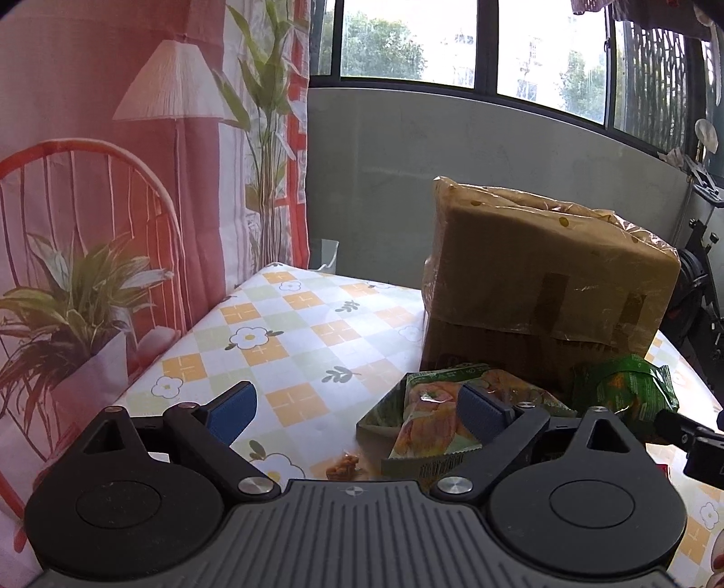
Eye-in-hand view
Q: How far is the printed curtain seen at (113,204) away from the brown cardboard box seen at (538,281), in millimeters? Answer in a sentence.
A: Between the printed curtain seen at (113,204) and the brown cardboard box seen at (538,281), the distance is 476 millimetres.
Q: Let me check the distance from the flowered tablecloth seen at (289,335) to point (607,168). [millimeters] Answer in a sentence.
A: A straight line from the flowered tablecloth seen at (289,335) to point (607,168) would be 1729 millimetres long.
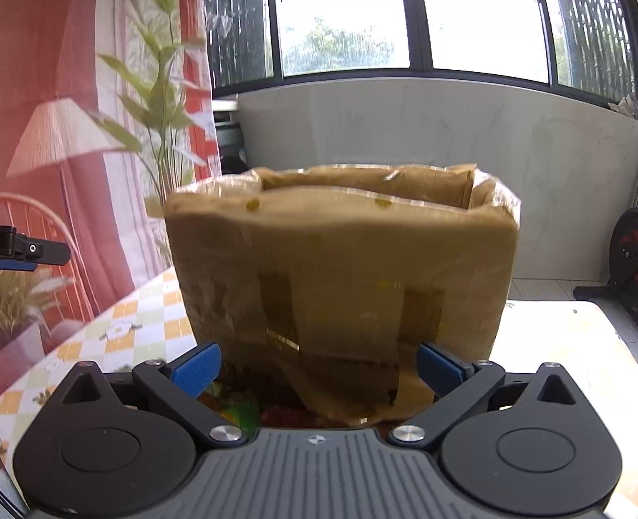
Q: How far is point (353,146) away from point (547,419), in millimeters? Answer in a sentence.
A: Between point (353,146) and point (547,419), the distance is 1453 millimetres.
Q: Let me check the distance from the translucent yellow-brown plastic bag seen at (340,259) to point (453,371). [millimeters] Answer in a sentence.
A: A straight line from the translucent yellow-brown plastic bag seen at (340,259) to point (453,371) would be 124 millimetres long.
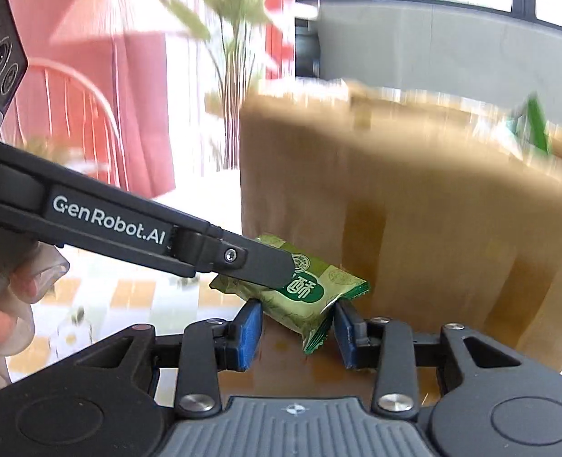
Q: How far is the plant seen at (225,36) away from the box seen at (433,213), in millimeters? Answer in a sentence.
A: Between the plant seen at (225,36) and the box seen at (433,213), the distance is 629 millimetres.
Q: Let me check the distance from point (120,77) to point (139,162). [millimeters] Answer in a sentence.
A: A straight line from point (120,77) to point (139,162) would be 166 millimetres long.
